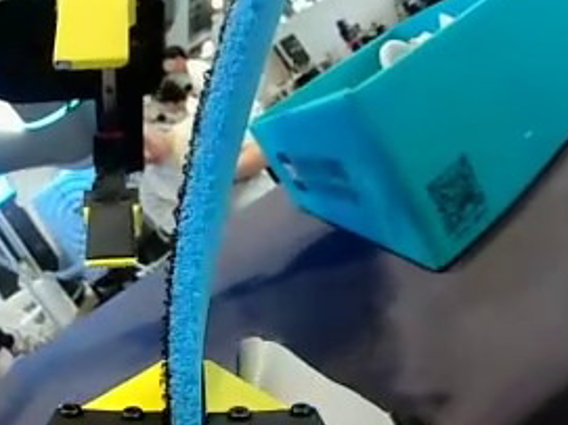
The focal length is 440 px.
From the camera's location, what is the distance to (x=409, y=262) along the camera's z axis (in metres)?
0.340

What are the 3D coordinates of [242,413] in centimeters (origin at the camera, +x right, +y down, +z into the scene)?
(-0.7, 4.2, 8.5)

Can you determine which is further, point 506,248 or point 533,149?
point 533,149

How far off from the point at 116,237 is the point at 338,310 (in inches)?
8.23

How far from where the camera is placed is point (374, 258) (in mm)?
383

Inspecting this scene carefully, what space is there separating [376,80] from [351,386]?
0.613 feet

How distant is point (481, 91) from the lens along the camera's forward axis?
0.953ft

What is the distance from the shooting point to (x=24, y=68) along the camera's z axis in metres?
0.202

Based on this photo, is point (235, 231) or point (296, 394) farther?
point (235, 231)

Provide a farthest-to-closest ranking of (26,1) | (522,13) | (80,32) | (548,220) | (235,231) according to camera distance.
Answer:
(235,231) > (522,13) > (548,220) > (26,1) > (80,32)

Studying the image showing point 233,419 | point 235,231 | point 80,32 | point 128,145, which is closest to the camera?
point 233,419

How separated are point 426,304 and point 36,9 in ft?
0.964

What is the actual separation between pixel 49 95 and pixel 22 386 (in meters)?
0.613

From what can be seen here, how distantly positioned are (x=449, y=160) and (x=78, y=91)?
9.49 inches

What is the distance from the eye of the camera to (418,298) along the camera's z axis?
0.961ft

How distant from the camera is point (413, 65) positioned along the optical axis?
0.896 feet

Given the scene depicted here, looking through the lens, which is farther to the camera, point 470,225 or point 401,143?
point 470,225

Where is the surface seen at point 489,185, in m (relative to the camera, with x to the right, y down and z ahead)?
(0.154, -0.019, 0.302)

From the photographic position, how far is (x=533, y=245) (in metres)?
0.259

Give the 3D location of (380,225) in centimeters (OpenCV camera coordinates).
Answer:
(8.1, 1.0, 36.2)

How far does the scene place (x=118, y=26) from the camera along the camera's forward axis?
4.52 inches

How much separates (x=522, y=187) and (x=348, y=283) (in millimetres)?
166

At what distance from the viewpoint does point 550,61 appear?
309mm
